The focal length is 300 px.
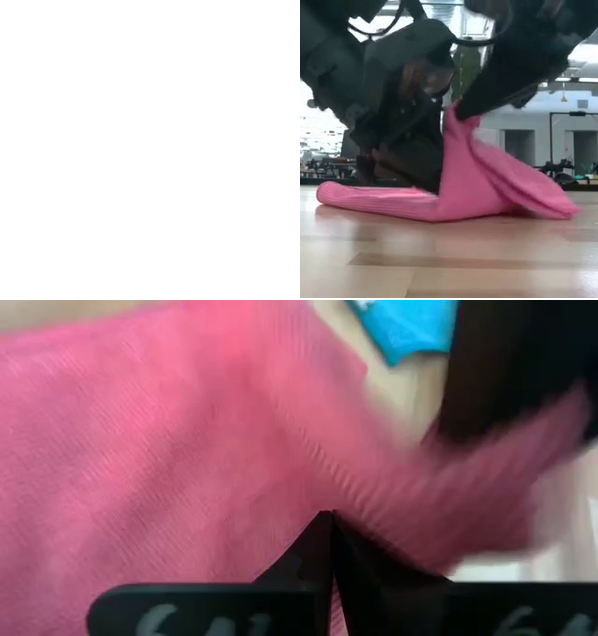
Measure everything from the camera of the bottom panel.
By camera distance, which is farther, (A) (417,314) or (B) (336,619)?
(A) (417,314)

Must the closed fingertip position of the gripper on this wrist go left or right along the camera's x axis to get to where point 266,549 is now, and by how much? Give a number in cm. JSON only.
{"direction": "left", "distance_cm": 2.2}

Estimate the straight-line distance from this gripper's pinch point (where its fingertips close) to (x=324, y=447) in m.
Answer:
0.030

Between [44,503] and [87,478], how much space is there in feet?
0.044

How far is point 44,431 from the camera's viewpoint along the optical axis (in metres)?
0.098

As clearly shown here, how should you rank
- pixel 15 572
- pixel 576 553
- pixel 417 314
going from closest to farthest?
pixel 15 572, pixel 576 553, pixel 417 314

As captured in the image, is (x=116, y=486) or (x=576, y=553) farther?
(x=576, y=553)

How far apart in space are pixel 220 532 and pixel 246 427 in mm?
41

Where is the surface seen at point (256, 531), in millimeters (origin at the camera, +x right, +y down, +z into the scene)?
(-16, 22, 107)

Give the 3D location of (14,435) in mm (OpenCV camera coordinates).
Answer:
(-91, -11, 94)

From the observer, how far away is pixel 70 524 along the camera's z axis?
9.3cm

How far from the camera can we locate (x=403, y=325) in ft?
0.579

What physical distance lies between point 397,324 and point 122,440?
0.157 meters

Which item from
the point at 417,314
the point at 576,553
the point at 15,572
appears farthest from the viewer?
the point at 417,314

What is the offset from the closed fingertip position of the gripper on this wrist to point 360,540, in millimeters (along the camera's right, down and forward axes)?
(5, -1, -32)

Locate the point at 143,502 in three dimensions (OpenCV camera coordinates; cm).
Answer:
(-5.3, 1.1, 10.0)

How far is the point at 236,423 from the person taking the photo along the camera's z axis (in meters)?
0.117

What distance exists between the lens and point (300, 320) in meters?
0.133

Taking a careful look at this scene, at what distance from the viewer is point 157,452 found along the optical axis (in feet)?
0.345

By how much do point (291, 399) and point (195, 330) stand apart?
49 millimetres

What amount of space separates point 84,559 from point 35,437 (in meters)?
0.043

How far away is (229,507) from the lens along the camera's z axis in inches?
4.24

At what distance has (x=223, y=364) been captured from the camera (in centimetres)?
12.2

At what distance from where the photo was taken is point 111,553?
0.094 meters

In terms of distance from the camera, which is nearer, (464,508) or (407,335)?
(464,508)

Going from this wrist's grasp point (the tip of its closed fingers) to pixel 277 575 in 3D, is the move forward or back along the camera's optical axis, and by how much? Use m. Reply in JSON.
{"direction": "back", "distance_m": 0.049}
